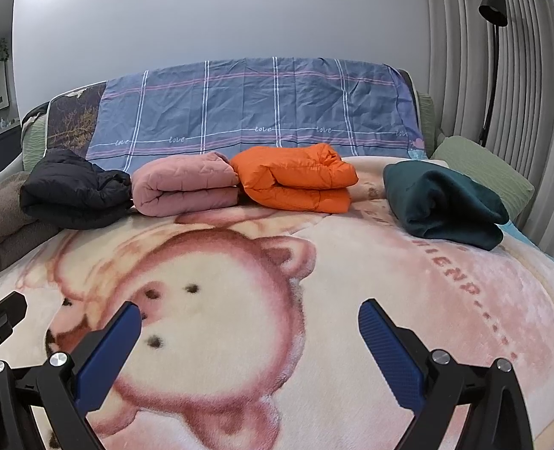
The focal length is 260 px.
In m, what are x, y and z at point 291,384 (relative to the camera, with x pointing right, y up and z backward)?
(0.015, -0.127, -0.182)

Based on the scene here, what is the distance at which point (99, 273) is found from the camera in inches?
11.17

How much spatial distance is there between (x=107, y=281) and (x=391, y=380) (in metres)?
0.32

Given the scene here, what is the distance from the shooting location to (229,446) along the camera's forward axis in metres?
0.13

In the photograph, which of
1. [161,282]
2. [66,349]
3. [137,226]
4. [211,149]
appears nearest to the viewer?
[66,349]

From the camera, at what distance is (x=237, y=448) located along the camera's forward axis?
0.13 metres

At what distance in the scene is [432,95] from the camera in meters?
1.15

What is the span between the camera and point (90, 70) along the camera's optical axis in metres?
0.92

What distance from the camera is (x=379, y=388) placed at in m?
0.17

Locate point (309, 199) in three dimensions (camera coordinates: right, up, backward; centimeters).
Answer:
(5.6, 4.3, -44.7)

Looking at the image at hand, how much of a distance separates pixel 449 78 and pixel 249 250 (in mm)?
1403

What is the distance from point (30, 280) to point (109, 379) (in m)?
0.36

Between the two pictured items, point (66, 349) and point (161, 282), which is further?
point (161, 282)

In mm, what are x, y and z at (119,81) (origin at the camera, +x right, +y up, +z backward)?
(-718, 683, -921)

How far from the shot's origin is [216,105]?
3.187 ft

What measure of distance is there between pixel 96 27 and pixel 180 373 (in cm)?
158.5

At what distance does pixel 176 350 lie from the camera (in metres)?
0.20

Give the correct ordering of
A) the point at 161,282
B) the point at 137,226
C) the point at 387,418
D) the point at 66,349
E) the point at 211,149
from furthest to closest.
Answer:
the point at 211,149, the point at 137,226, the point at 161,282, the point at 66,349, the point at 387,418

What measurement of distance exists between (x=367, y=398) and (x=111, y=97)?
4.364ft

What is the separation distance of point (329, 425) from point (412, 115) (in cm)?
120.5

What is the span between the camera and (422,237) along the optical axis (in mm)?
387

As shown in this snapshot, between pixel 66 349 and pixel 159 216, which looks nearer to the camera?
pixel 66 349
